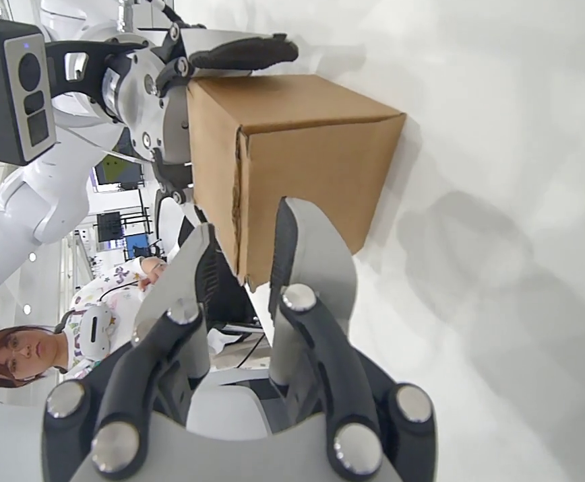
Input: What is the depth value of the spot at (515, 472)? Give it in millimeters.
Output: Roughly 136mm.
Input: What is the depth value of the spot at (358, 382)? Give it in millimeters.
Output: Roughly 72mm.
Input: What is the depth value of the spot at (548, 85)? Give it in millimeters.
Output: Roughly 97mm.
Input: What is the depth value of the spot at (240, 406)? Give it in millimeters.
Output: Roughly 533mm.
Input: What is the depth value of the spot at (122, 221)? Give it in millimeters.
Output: Roughly 5355mm.
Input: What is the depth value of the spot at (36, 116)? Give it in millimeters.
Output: Roughly 150mm.
